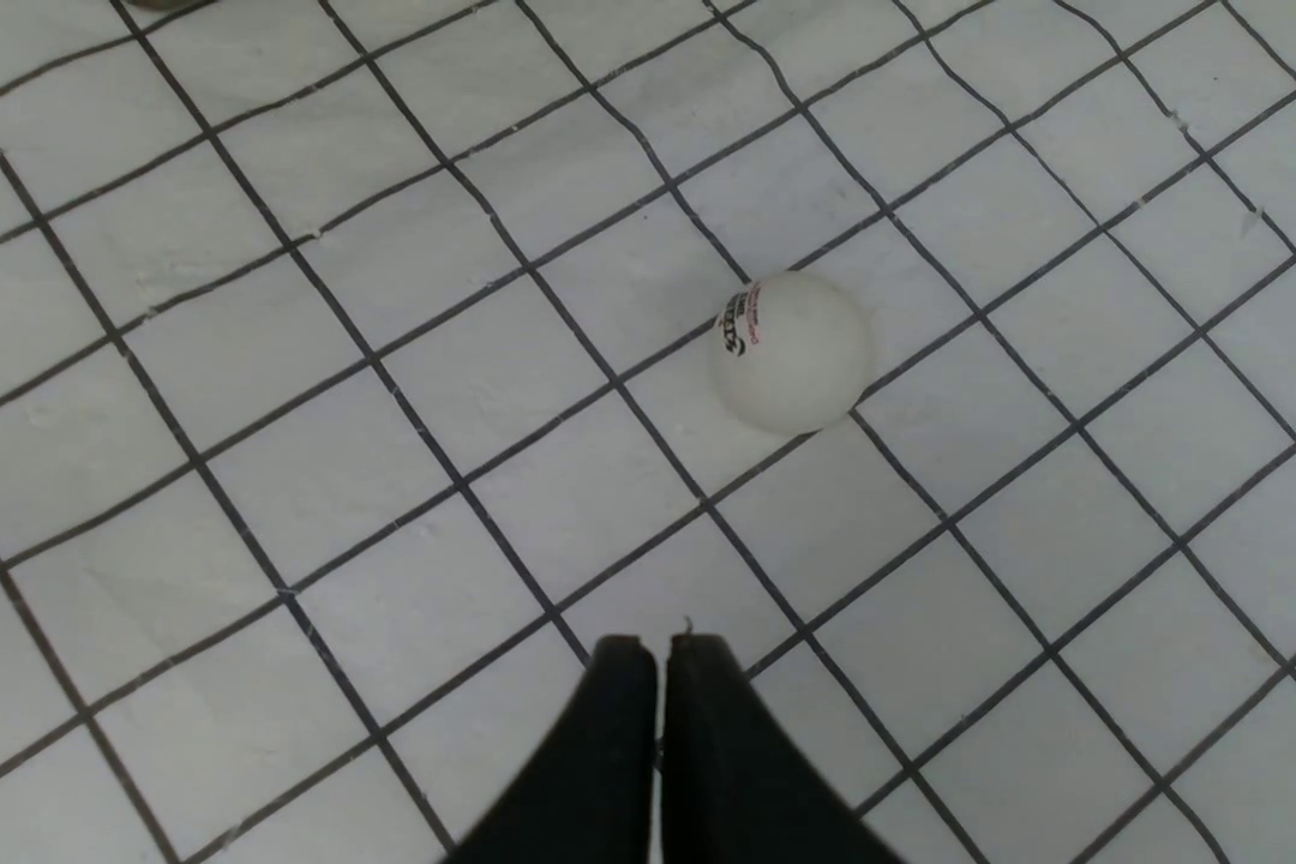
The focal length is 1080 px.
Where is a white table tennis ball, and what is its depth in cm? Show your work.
Pixel: (792, 352)
Opposite edges: (712, 366), (871, 340)
Size in the image = √((871 - 712)² + (366 - 340)²) = 161 px
Real size ≈ 3.8 cm
Distance = focal length × real size / size in the image = 1080 × 3.8 / 161 = 25.5 cm
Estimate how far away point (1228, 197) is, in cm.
32.7
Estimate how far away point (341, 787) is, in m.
0.242
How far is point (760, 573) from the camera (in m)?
0.269
